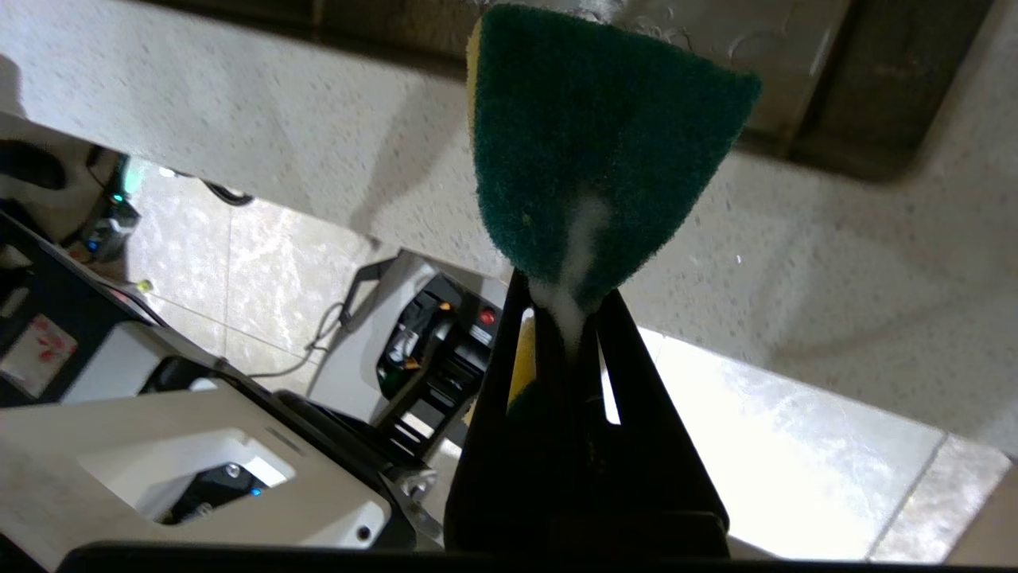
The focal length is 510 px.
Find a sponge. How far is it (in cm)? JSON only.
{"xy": [609, 114], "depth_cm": 9.1}
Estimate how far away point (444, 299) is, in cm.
108.8
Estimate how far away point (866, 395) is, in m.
0.259
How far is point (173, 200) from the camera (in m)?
1.532
